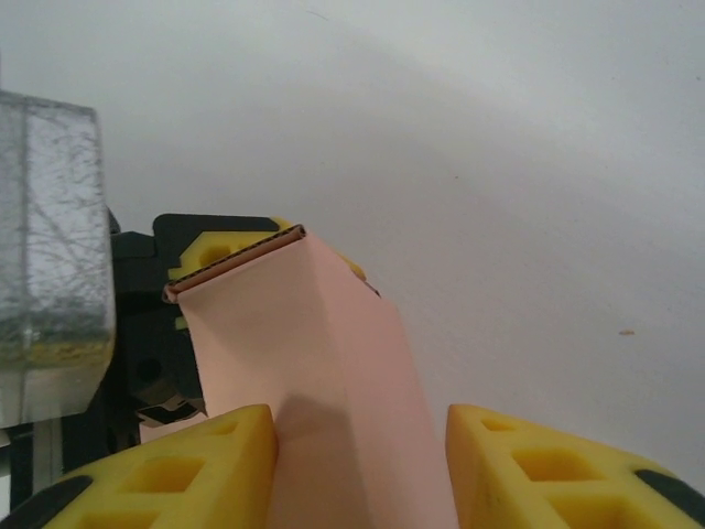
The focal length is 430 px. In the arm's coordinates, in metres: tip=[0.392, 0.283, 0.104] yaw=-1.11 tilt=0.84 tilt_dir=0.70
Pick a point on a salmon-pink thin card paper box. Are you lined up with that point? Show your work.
Salmon-pink thin card paper box: pixel (321, 365)
Spot straight below the gripper: (359, 427)
Offset right in the image ≈ -0.005 m
Offset up in the image ≈ 0.013 m
Image right, in the arm's axes = (cos(yaw), sin(yaw)) = (cos(-1.11), sin(-1.11)) = (0.445, -0.896)
Image up, in the arm's axes = (-sin(yaw), cos(yaw)) = (0.896, 0.445)
Move = offset right · image right + offset up · image up = -0.005 · (0.445, -0.896) + 0.013 · (0.896, 0.445) = (0.009, 0.010) m
Target = tip + move = (0.392, 0.283) + (0.009, 0.010) = (0.401, 0.293) m
Distance to move = √(0.009² + 0.010²) = 0.013 m
Lined up (within 0.02 m)? 0.013 < 0.02, so yes
